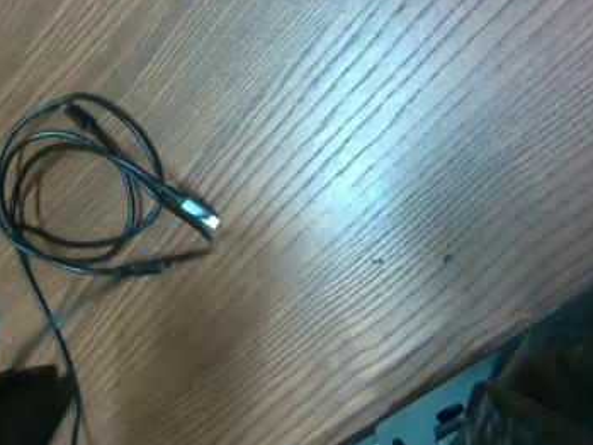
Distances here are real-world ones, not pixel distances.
Query: From the spot at (162, 196), how far is the spot at (213, 413)? Reply in plain English.
Result: They're about 159mm apart.
Query: Say the depth of the spot at (403, 276). Reply in plain English.
Result: Maybe 346mm.
Query: Pick the nearer of the spot at (162, 196) and the spot at (541, 118). Reply in plain English.
Result: That's the spot at (541, 118).
Query: If I'm looking through this camera, how far away is the spot at (34, 180)? Reply in plain English.
Result: 414mm, roughly.
Query: Do you think the spot at (213, 413) or the spot at (456, 201) is closer to the camera? Reply in plain English.
Result: The spot at (456, 201), it seems.
Query: What's the camera's distance to the spot at (357, 422)? Reply in plain English.
Result: 345mm from the camera.
Query: How far is the spot at (403, 276) from the spot at (456, 201)? Reply in plain English.
Result: ~53mm
